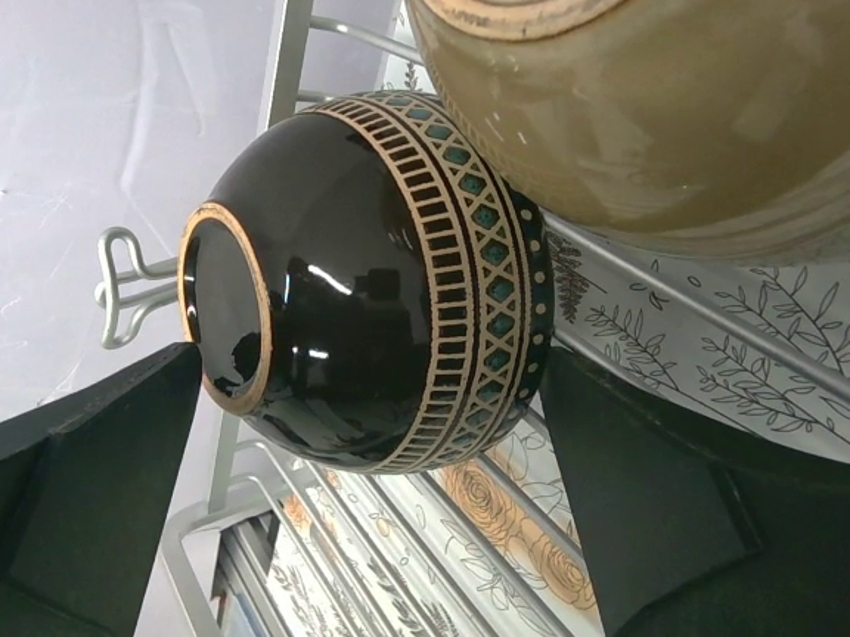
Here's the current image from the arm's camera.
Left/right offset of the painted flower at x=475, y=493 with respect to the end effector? 4 centimetres right, roughly.
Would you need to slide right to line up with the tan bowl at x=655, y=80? yes
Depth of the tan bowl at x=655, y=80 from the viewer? Roughly 6 centimetres from the viewpoint.
